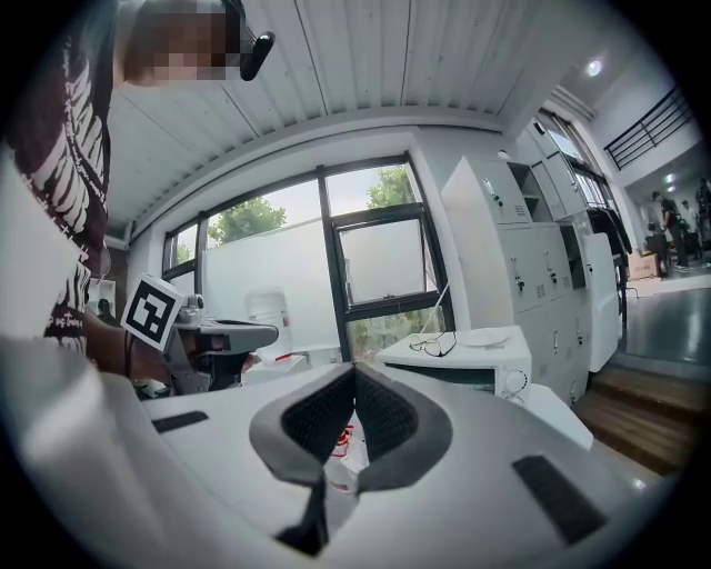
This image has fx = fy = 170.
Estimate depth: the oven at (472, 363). 30.6 centimetres
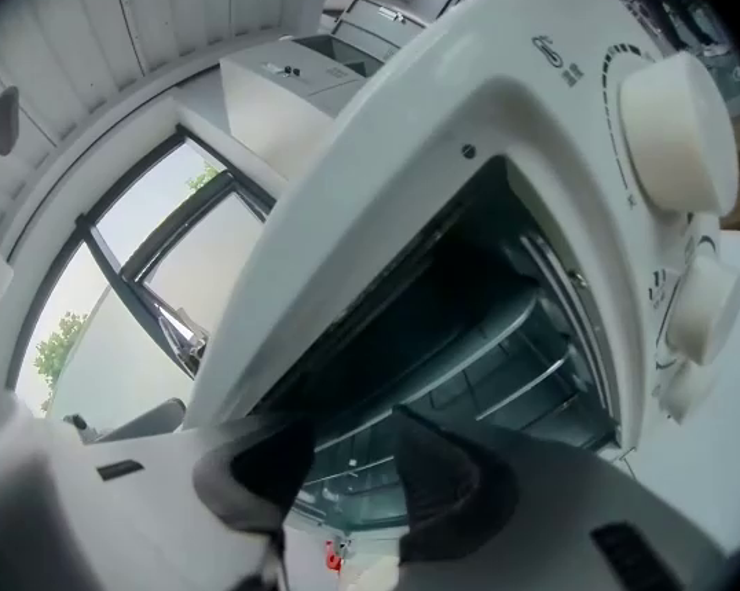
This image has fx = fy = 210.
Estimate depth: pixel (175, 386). 72.4 centimetres
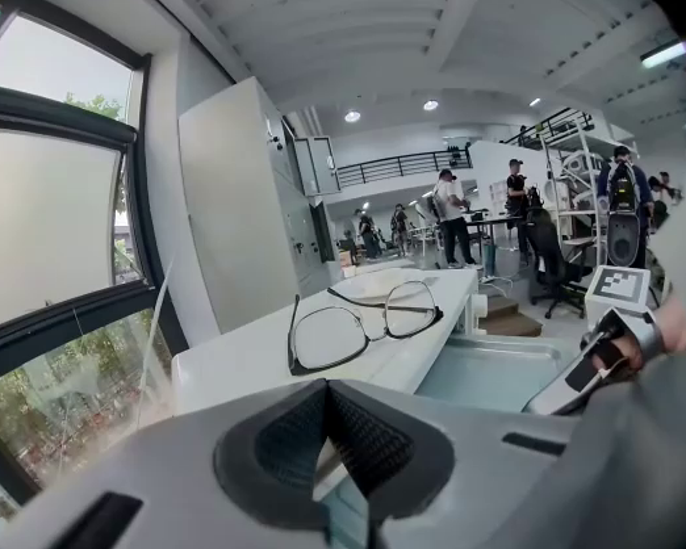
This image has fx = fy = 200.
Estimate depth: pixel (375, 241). 539.5 centimetres
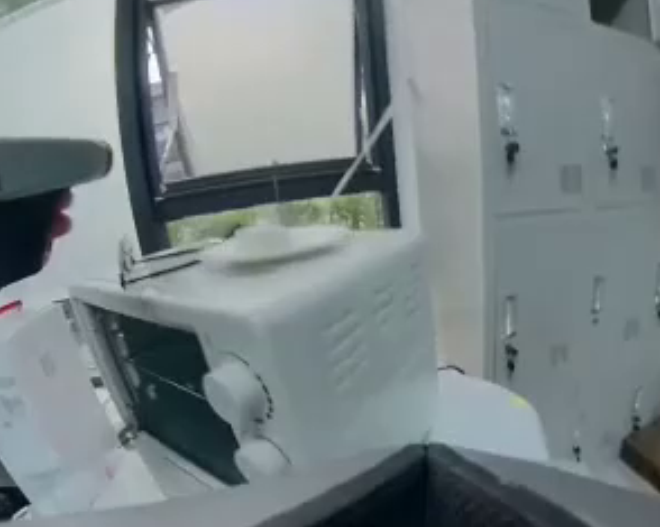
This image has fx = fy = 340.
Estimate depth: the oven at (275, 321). 19.9 centimetres
